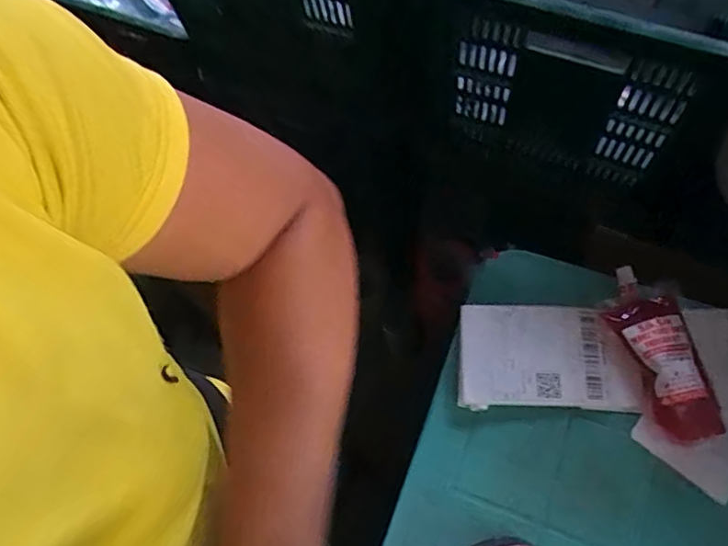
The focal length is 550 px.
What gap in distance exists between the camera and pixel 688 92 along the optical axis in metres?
0.525

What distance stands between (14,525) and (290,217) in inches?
7.39

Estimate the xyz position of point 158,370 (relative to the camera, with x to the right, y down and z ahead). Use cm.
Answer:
(-7.9, 3.8, 21.8)

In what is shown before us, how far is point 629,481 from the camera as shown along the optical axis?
0.508 meters

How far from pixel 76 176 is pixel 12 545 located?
0.117m

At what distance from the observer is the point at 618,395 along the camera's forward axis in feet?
1.743

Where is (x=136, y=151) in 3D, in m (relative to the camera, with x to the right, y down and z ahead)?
(-0.086, -0.046, 0.219)

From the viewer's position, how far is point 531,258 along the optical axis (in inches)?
22.74

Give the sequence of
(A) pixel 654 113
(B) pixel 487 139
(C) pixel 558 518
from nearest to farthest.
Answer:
(C) pixel 558 518 → (A) pixel 654 113 → (B) pixel 487 139

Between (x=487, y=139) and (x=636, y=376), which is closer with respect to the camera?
(x=636, y=376)

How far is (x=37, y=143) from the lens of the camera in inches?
7.09

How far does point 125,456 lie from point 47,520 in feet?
0.094

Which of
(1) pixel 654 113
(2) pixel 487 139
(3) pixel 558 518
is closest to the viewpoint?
(3) pixel 558 518

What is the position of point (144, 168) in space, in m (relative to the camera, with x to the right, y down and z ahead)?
(-0.086, -0.041, 0.225)

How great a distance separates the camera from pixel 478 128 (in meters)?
0.704

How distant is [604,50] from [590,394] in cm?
33.4

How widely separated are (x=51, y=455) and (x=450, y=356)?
0.423 metres

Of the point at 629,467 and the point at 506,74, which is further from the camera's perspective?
the point at 506,74

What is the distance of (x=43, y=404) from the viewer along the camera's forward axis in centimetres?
17.7

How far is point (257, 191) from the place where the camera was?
0.987ft

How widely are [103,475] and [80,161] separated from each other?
0.350 feet

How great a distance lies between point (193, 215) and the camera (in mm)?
294

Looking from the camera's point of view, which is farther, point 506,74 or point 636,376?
point 506,74
